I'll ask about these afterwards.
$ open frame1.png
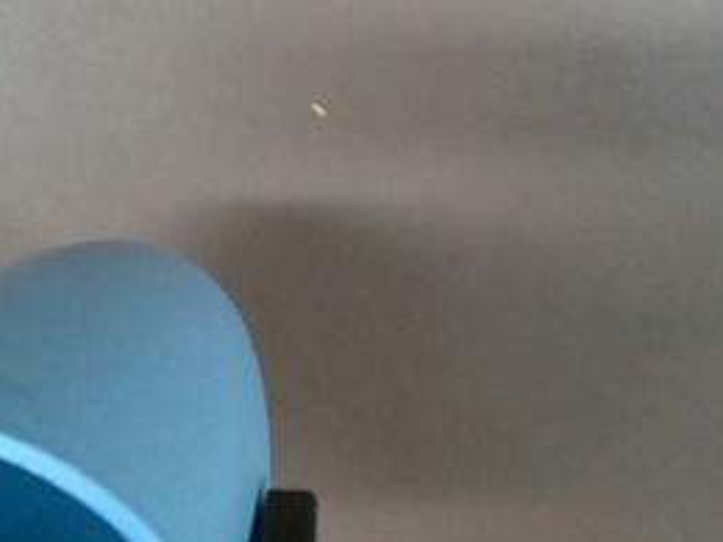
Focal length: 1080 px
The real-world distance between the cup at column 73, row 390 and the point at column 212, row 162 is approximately 17.3 centimetres.
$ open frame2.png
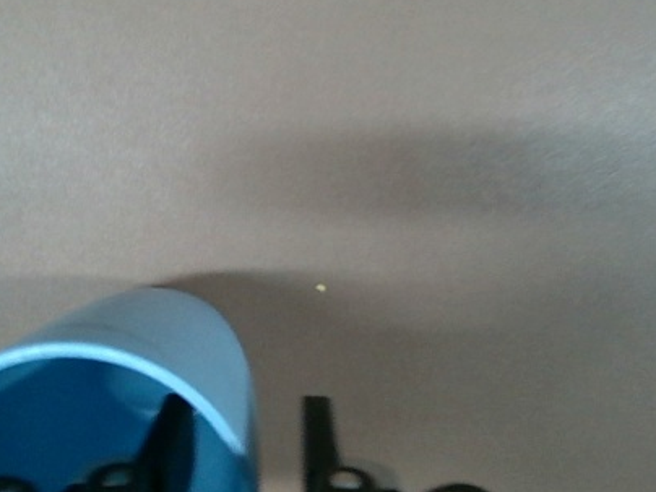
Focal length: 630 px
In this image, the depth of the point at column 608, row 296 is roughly 24.5 centimetres.
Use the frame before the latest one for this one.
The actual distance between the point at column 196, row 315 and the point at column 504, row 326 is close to 15.8 centimetres.
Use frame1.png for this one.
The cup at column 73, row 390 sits 12.8 centimetres from the camera.
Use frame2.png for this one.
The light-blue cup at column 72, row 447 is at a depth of 19.1 centimetres.
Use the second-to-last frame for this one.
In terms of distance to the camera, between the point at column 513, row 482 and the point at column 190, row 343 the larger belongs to the point at column 513, row 482.
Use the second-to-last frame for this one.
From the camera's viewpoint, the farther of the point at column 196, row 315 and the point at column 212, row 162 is the point at column 212, row 162.
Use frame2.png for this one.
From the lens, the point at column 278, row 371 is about 23.9 centimetres away.
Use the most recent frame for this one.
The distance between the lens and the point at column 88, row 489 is 11.6 centimetres.
